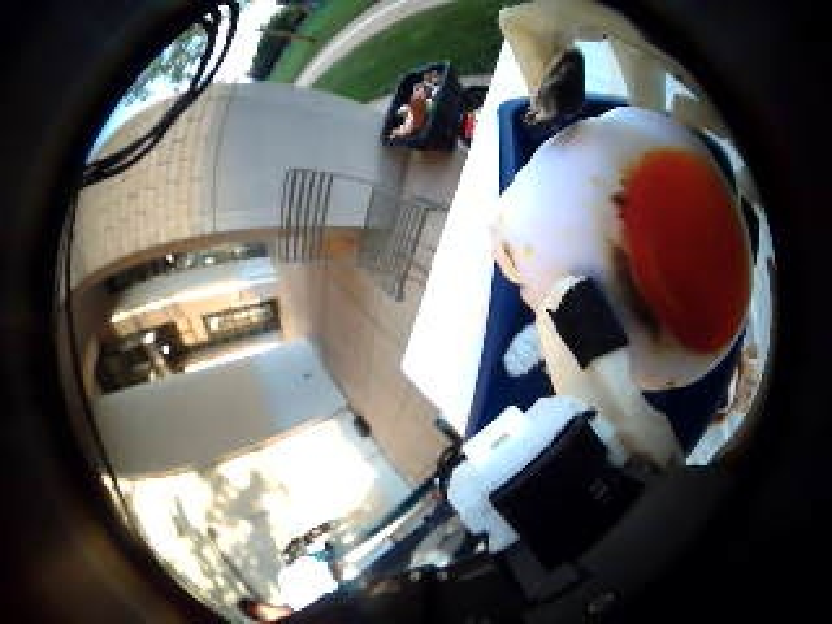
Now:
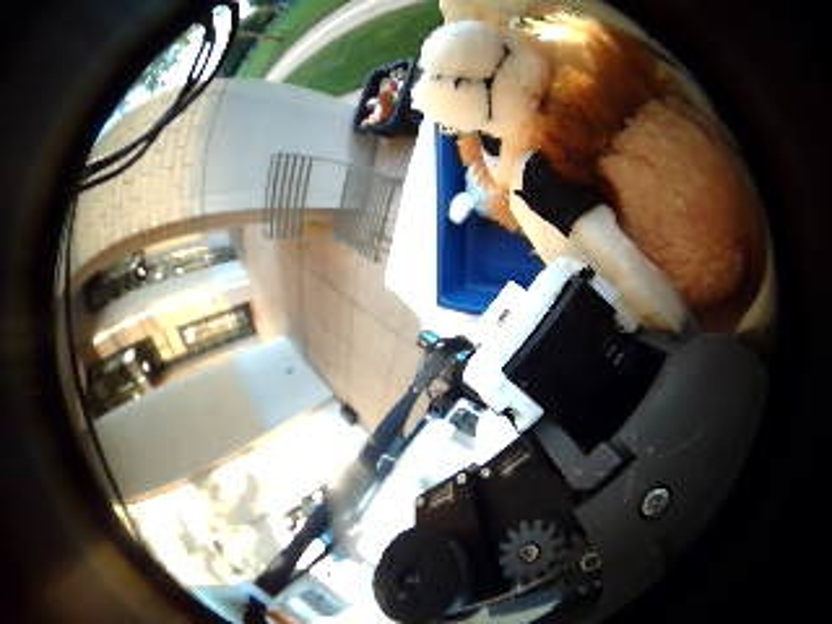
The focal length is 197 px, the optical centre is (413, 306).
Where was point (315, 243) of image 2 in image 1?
[340, 257]
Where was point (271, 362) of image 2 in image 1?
[291, 364]
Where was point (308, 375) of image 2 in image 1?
[325, 382]
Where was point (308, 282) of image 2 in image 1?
[332, 292]
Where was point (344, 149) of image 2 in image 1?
[370, 164]
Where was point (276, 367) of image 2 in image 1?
[295, 370]
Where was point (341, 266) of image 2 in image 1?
[365, 284]
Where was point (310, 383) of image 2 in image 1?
[327, 390]
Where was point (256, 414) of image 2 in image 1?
[269, 414]
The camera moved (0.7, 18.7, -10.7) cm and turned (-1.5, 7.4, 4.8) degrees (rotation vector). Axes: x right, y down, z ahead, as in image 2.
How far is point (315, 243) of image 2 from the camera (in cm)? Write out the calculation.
In image 1: (340, 257)
Lens distortion: too large to triangulate
Depth ≈ 211.5 cm
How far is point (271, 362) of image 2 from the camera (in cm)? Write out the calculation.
In image 1: (291, 364)
Lens distortion: too large to triangulate
Depth ≈ 324.9 cm
